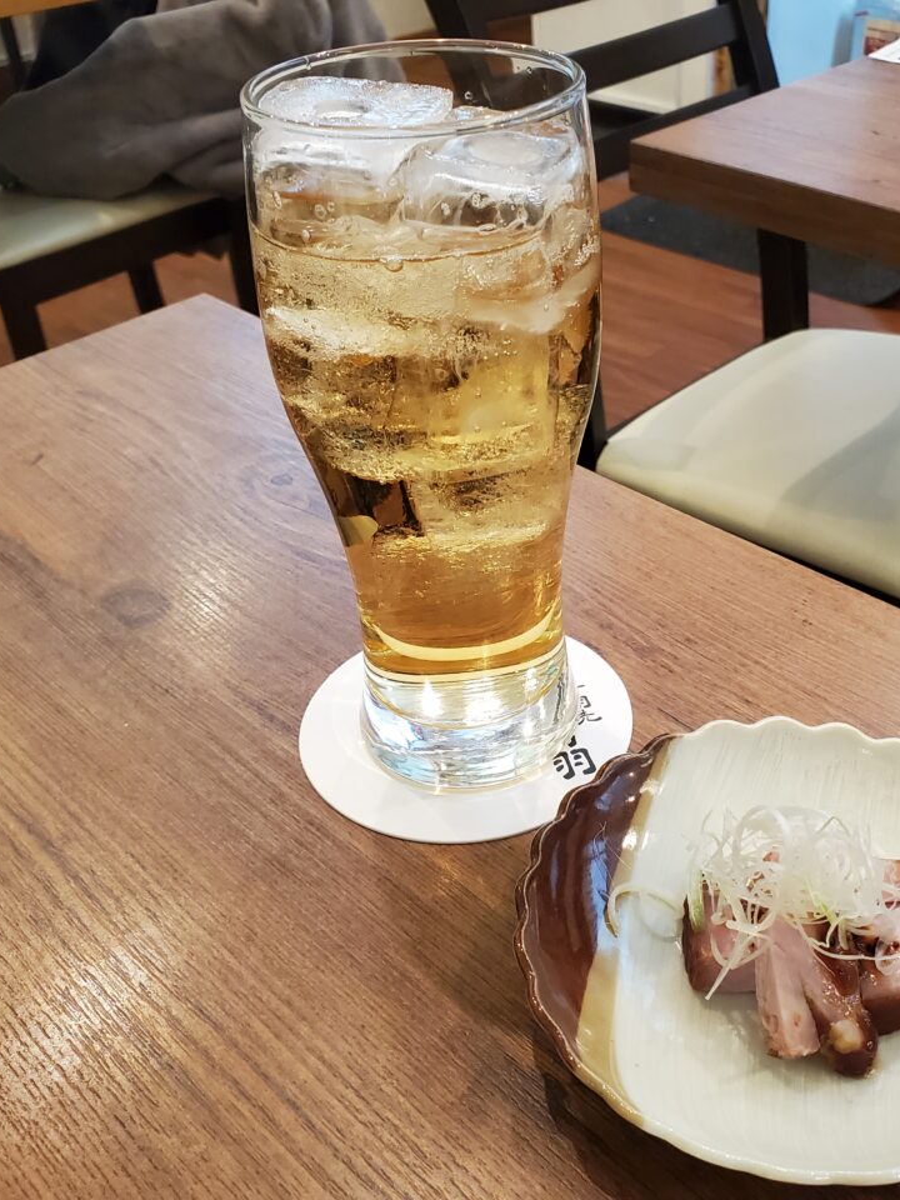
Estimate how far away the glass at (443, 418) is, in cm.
28.8
